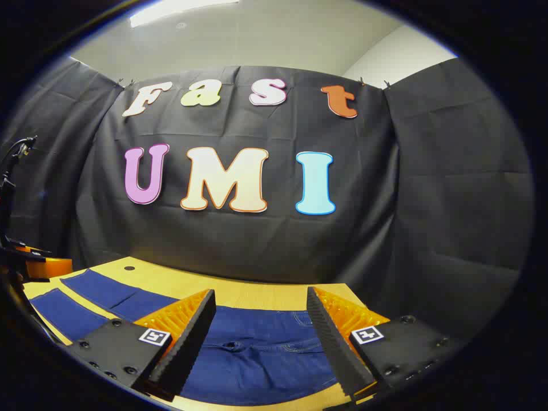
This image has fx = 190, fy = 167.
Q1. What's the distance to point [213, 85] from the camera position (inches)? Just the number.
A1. 29.0

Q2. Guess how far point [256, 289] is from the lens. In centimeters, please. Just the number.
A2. 61.0

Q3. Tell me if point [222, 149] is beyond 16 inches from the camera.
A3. yes

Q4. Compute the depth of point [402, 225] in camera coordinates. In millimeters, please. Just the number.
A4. 714

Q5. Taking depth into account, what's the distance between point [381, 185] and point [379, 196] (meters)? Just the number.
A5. 0.063

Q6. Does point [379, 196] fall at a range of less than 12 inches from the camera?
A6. no

